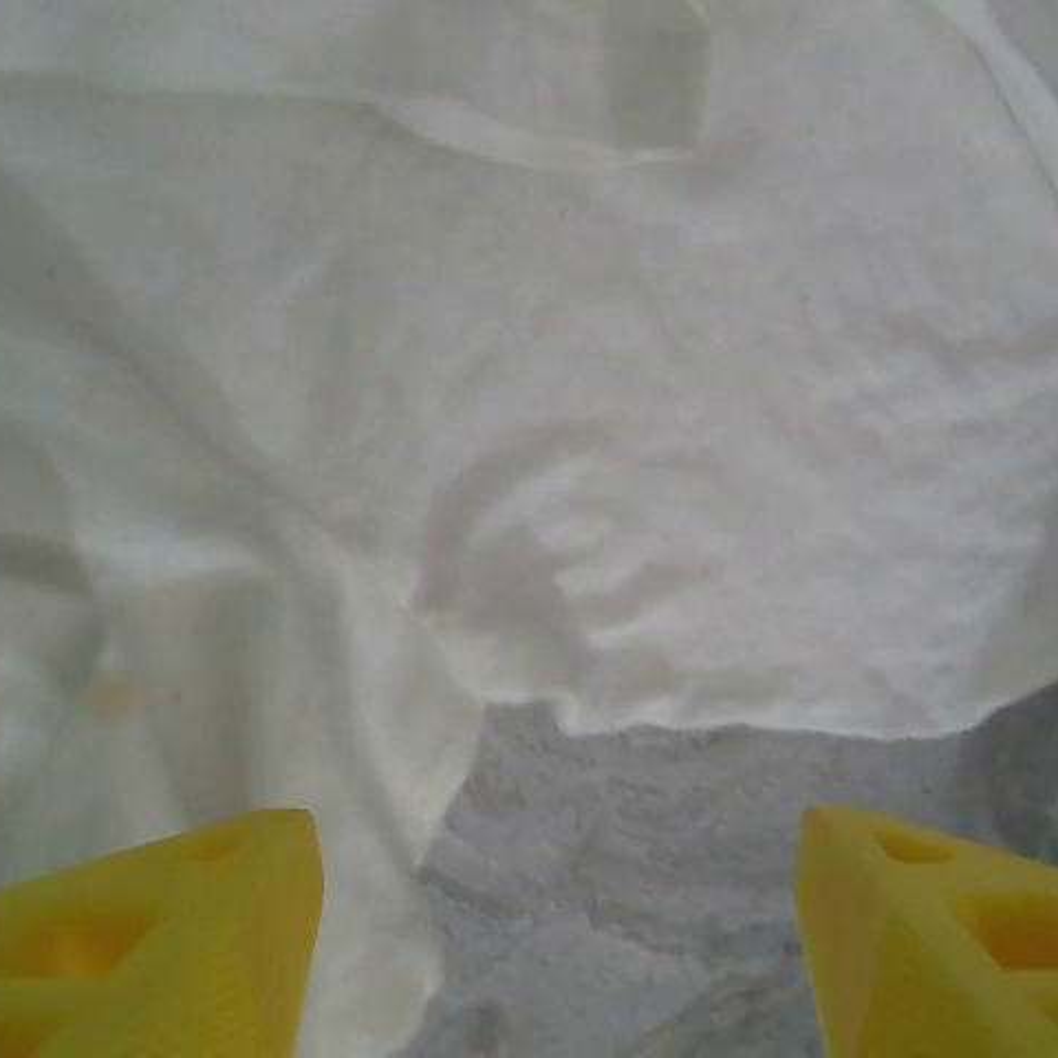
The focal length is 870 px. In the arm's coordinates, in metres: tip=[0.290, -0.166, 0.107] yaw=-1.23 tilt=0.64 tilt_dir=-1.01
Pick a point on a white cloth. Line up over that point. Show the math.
White cloth: pixel (281, 430)
Going straight down, the gripper lands at: (268, 588)
Gap right in the image ≈ 0.005 m
Gap up in the image ≈ 0.030 m
Image right, in the arm's axes = (cos(yaw), sin(yaw)) = (cos(-1.23), sin(-1.23)) = (0.334, -0.942)
Image up, in the arm's axes = (-sin(yaw), cos(yaw)) = (0.942, 0.334)
Move = gap right * image right + gap up * image up = 0.005 * (0.334, -0.942) + 0.030 * (0.942, 0.334) = (0.030, 0.005) m
New position = tip + move = (0.290, -0.166) + (0.030, 0.005) = (0.320, -0.161) m
Length of the move = sqrt(0.030^2 + 0.005^2) = 0.030 m
Already lined up (within 0.02 m)? 0.030 >= 0.02, so no
